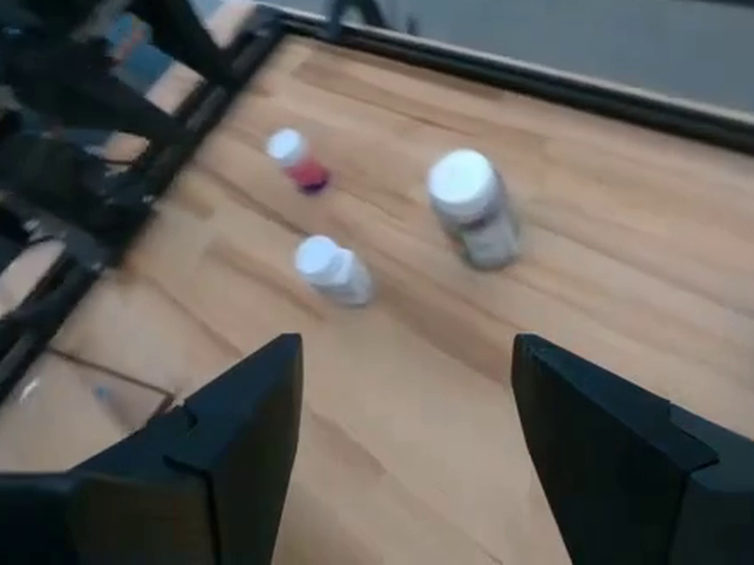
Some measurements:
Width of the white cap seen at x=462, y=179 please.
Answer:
about 0.055 m
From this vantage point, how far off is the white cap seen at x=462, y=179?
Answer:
about 0.433 m
